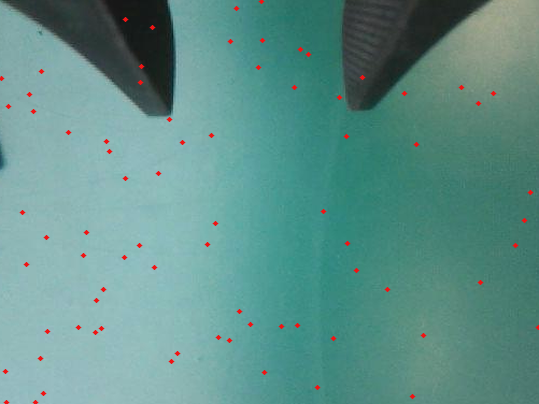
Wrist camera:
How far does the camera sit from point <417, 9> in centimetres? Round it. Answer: approx. 8 centimetres
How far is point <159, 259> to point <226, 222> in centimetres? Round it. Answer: approx. 5 centimetres
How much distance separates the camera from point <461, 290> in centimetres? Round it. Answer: approx. 33 centimetres
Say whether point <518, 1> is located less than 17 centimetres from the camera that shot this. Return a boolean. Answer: false
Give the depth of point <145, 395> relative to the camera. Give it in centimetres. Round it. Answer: approx. 35 centimetres
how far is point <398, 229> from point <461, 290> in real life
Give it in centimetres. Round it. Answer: approx. 6 centimetres
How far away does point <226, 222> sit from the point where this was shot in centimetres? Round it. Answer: approx. 32 centimetres
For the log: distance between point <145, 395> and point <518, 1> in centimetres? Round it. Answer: approx. 32 centimetres
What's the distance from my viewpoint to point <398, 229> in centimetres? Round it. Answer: approx. 32 centimetres
